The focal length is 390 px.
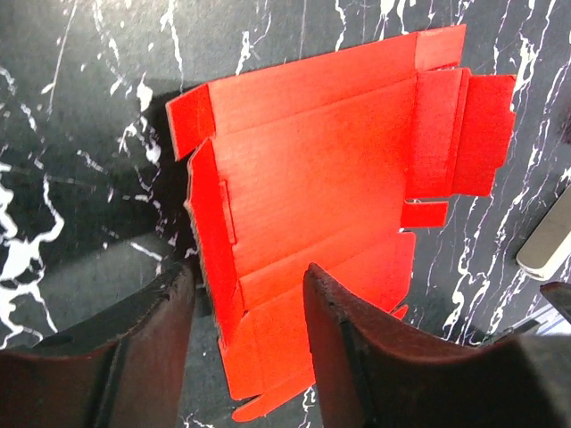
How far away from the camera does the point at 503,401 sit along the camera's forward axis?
37 millimetres

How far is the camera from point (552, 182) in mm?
392

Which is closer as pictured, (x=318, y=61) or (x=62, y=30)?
(x=62, y=30)

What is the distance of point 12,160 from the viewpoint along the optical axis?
0.12 meters

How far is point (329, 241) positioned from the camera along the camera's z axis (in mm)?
230

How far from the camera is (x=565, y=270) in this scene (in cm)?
54.3

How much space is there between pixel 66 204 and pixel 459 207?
27.3 cm

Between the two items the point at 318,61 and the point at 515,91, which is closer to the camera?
the point at 318,61

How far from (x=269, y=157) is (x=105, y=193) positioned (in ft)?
0.25

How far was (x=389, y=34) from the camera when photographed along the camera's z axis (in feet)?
0.64

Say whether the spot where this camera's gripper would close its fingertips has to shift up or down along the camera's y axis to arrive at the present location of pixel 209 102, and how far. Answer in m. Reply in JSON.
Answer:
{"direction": "up", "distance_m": 0.064}

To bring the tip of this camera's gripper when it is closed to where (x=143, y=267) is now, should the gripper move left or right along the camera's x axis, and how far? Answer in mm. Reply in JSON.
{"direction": "left", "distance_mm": 49}

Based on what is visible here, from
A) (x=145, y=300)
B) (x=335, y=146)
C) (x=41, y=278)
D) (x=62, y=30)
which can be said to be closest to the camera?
(x=145, y=300)

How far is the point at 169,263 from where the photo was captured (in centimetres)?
17.5

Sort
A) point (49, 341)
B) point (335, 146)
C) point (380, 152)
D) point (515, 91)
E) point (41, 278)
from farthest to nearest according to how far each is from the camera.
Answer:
point (515, 91), point (380, 152), point (335, 146), point (41, 278), point (49, 341)

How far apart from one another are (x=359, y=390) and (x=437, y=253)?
270mm

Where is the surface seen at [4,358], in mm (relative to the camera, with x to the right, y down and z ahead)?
(-30, 15, 38)

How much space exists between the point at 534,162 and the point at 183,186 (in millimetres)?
323

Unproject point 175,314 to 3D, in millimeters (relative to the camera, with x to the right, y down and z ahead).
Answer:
(-31, 28, 107)

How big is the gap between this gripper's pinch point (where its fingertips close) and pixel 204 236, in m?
0.02

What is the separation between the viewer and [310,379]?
283mm

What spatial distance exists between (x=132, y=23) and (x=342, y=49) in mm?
96

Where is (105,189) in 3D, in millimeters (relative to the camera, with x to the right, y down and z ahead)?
(-70, -10, 144)

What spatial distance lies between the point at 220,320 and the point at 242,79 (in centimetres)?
10.7

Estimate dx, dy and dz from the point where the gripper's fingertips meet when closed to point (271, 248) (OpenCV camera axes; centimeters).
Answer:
(0.7, -0.1, 5.6)

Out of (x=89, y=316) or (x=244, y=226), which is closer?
(x=89, y=316)

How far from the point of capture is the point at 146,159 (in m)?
0.15
